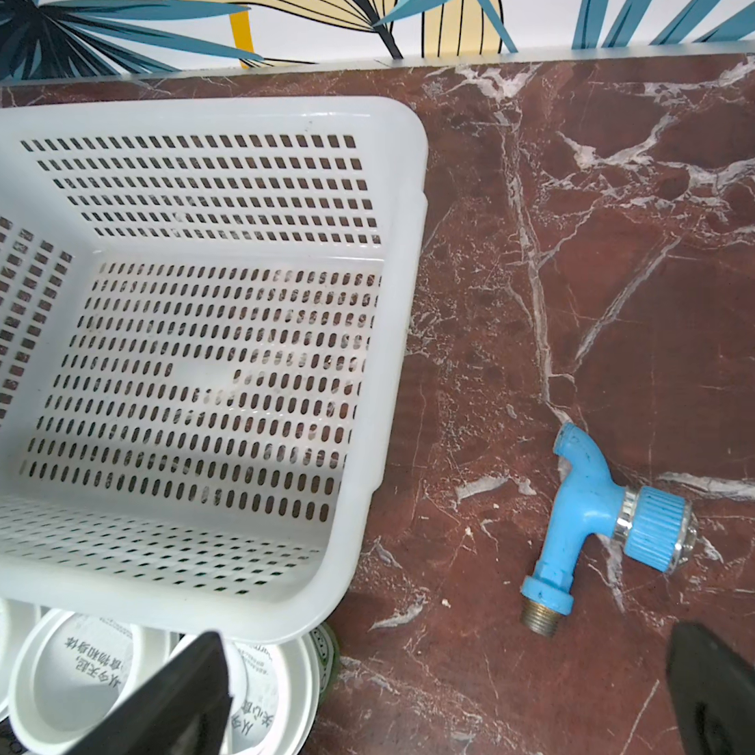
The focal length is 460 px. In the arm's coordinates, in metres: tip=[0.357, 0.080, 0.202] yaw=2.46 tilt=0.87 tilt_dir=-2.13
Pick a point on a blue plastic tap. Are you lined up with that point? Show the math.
Blue plastic tap: pixel (645, 518)
Where the gripper would land if lowered straight down: (491, 611)
Error right in the image ≈ 0.082 m
Error up in the image ≈ 0.043 m
Image right, in the arm's axes = (cos(yaw), sin(yaw)) = (cos(2.46), sin(2.46)) = (-0.777, 0.630)
Image up, in the arm's axes = (-sin(yaw), cos(yaw)) = (-0.630, -0.777)
Move = error right × image right + error up × image up = 0.082 × (-0.777, 0.630) + 0.043 × (-0.630, -0.777) = (-0.091, 0.018) m
Goal = tip + move = (0.357, 0.080) + (-0.091, 0.018) = (0.266, 0.098) m
Distance to move = √((-0.091)² + 0.018²) = 0.093 m
Lined up (within 0.02 m)? 0.093 ≥ 0.02, so no
